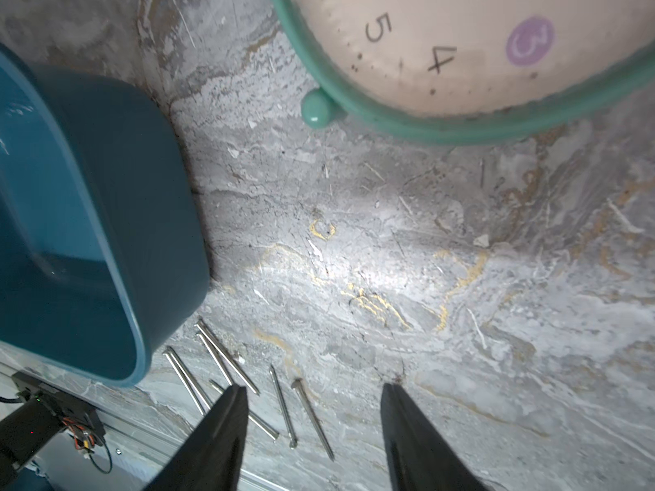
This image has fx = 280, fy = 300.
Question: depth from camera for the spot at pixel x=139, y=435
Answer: 34.7 cm.

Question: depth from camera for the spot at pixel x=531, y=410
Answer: 14.6 cm.

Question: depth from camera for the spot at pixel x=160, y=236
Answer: 14.3 cm.

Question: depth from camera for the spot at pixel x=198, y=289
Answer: 17.5 cm.

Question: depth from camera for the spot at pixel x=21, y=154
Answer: 22.3 cm.

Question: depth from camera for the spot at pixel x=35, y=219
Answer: 25.1 cm.

